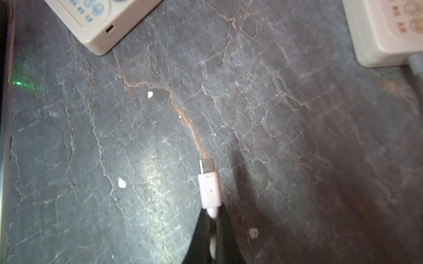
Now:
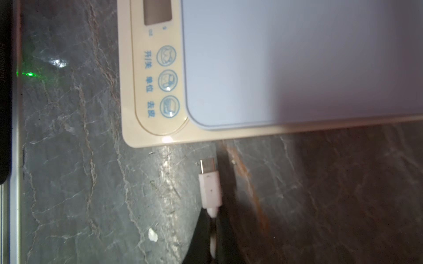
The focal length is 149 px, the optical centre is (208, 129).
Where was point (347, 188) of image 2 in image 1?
[256, 121]
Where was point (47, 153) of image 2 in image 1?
[32, 136]
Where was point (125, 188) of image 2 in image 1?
[99, 151]
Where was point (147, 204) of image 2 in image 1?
[117, 160]
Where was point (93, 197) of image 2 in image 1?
[72, 163]
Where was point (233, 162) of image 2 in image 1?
[180, 117]
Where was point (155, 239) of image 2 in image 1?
[124, 186]
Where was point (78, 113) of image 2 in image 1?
[61, 101]
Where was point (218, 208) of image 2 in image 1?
on the gripper
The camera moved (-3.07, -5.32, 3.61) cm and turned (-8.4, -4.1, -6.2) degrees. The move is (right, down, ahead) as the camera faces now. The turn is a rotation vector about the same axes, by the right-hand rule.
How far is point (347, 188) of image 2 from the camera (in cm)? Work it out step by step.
Match in image 1: (256, 121)
Lens distortion: small
With the camera's turn undone = (256, 121) rotated by (8.4, 4.1, 6.2) degrees = (271, 104)
Shift in y = 104 - 188 = -84 px
Pixels from centre = 104 - 129 = -25 px
Depth = (focal length × move down - pixels from centre × move ahead) / shift = (149 × (-5.32) - (-25) × 3.61) / (-84) = (-792.68 - (-90.25)) / (-84) = -702.43 / (-84) = 8.4 cm
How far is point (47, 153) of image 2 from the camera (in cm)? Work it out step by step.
Match in image 1: (32, 136)
Lens distortion: small
With the camera's turn undone = (32, 136) rotated by (8.4, 4.1, 6.2) degrees = (55, 97)
Shift in y = 97 - 153 = -56 px
Pixels from centre = 97 - 129 = -32 px
Depth = (focal length × move down - pixels from centre × move ahead) / shift = (149 × (-5.32) - (-32) × 3.61) / (-56) = (-792.68 - (-115.52)) / (-56) = -677.16 / (-56) = 12.1 cm
